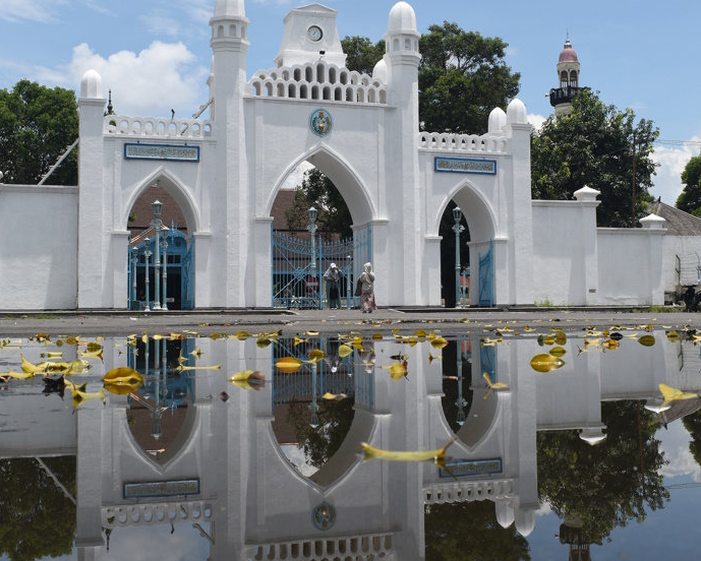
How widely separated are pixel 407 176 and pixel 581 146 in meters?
14.5

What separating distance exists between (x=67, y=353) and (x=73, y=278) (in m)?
16.0

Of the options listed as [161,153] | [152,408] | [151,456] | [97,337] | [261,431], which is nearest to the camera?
[151,456]

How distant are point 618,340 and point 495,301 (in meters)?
17.3

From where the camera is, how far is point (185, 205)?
24.0 metres

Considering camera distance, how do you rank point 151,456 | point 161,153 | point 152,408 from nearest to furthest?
point 151,456, point 152,408, point 161,153

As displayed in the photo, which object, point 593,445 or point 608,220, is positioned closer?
point 593,445

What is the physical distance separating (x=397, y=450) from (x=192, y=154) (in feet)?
70.6

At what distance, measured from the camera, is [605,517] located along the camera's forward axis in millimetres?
1839

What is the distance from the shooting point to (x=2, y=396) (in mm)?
4348

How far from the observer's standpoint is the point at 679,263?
32.7 metres

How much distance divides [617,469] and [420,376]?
3.04 metres

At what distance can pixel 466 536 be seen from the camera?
5.70ft

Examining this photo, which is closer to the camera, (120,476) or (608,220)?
(120,476)

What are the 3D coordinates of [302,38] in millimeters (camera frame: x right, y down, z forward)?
(-1555, -7888, 26663)

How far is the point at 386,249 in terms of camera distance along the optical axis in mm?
25002

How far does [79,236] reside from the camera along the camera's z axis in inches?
878

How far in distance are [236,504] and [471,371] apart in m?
3.95

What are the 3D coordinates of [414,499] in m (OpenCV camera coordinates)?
(0.16, 0.54, 2.03)

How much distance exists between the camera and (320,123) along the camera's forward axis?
81.1 ft

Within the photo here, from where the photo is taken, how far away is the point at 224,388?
4.71 meters

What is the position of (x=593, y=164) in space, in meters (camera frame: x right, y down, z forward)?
(10.71, -5.13, 36.35)

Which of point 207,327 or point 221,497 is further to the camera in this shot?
point 207,327
